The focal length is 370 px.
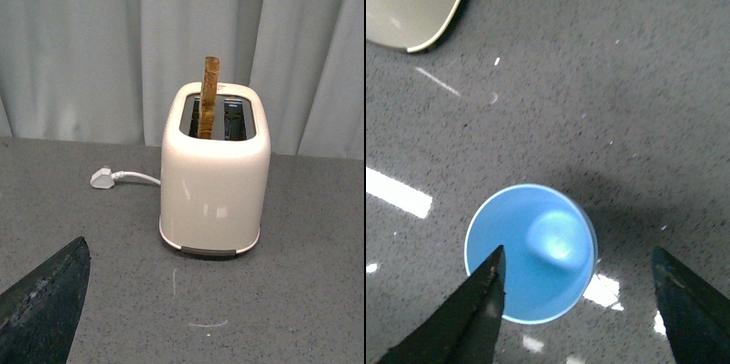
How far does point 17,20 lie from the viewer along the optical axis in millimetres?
644

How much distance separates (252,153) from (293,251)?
175 mm

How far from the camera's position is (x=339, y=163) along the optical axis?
695 millimetres

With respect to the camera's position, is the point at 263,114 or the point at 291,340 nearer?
the point at 291,340

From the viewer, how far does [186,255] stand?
481 mm

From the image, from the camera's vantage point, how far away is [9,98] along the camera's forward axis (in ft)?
2.395

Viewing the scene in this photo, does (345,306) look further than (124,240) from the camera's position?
No

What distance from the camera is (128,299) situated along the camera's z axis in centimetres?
42.3

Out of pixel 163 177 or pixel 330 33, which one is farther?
pixel 330 33

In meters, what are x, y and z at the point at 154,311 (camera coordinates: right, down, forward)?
(-0.031, 0.145, 0.410)

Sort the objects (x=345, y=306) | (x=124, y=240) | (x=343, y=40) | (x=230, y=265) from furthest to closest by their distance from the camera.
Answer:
(x=343, y=40), (x=124, y=240), (x=230, y=265), (x=345, y=306)

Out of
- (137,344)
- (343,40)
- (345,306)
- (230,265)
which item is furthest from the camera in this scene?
(343,40)

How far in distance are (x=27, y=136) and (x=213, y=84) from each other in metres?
0.512

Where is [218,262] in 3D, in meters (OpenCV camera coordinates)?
(0.047, 0.104, 0.472)

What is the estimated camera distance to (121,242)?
19.76 inches

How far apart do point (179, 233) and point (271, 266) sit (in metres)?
0.127

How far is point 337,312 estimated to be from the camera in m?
0.410

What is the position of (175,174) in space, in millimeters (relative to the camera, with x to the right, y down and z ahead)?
(-6, -9, 414)

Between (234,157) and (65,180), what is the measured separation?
0.345m

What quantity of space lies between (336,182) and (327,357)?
0.351 meters

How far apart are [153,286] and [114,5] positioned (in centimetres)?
45.4

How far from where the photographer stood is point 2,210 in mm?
561

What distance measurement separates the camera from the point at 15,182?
62.5 centimetres
